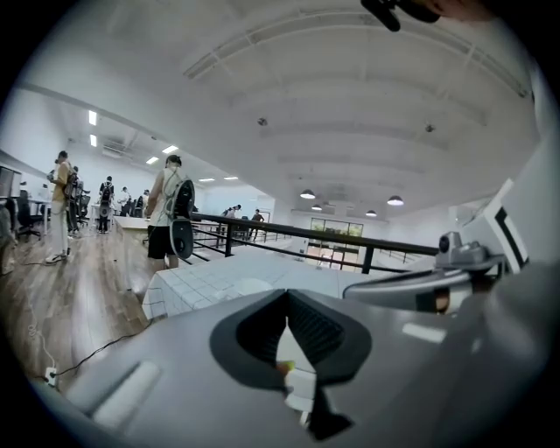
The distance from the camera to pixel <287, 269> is 0.76 metres.
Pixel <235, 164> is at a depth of 2.97 metres.
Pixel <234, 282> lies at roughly 0.50 metres from the camera.
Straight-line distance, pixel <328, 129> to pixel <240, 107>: 2.11 metres.
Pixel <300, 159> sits 4.02 metres from the camera.
